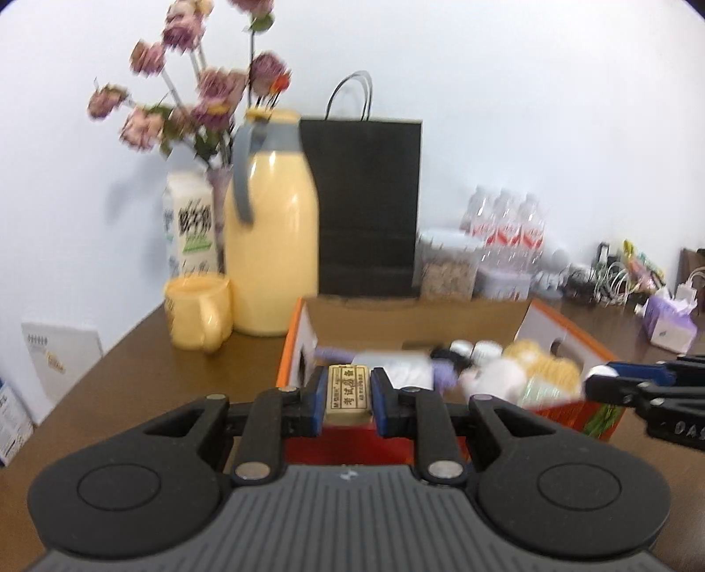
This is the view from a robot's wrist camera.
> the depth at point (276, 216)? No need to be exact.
41cm.
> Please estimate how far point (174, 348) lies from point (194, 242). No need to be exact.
18cm.
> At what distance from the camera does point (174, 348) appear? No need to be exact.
40cm.
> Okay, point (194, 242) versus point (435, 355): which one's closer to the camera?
Point (435, 355).
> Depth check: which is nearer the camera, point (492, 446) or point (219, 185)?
Point (492, 446).
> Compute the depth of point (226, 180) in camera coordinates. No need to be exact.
49cm.
